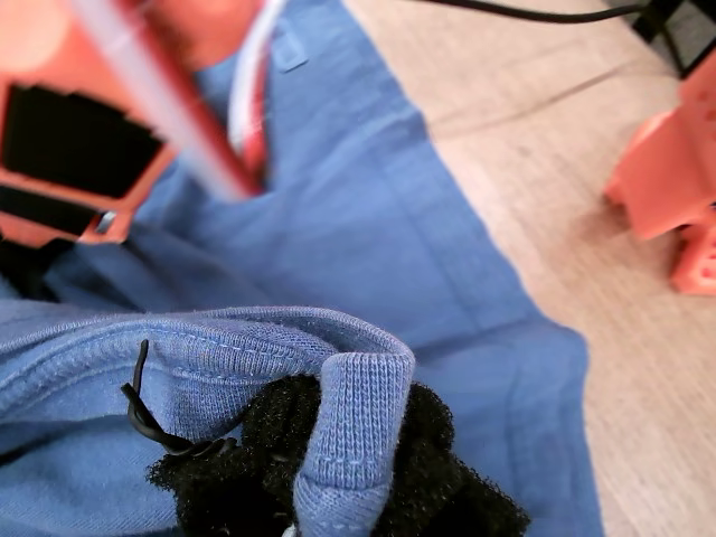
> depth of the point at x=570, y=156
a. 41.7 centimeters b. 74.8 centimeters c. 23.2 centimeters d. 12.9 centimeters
c
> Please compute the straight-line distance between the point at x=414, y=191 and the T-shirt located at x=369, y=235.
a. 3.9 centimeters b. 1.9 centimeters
a
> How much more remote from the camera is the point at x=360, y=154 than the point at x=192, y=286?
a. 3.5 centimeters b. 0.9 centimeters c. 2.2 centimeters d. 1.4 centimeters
a
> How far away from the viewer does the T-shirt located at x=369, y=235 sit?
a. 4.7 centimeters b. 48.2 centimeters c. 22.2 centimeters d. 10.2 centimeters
c
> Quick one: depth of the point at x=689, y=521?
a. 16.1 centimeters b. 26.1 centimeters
a
